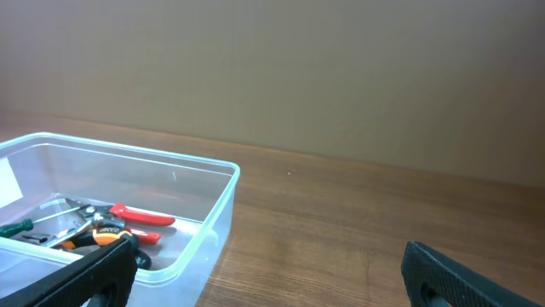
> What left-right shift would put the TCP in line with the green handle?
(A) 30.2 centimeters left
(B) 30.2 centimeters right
(A)
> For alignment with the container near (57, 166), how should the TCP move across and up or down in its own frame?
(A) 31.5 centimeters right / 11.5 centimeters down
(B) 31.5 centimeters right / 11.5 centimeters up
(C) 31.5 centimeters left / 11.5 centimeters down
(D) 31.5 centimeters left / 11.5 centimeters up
(C)
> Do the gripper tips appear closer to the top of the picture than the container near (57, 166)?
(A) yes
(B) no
(B)
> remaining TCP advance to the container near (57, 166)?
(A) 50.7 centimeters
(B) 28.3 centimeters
(B)
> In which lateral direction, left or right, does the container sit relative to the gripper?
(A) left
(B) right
(A)
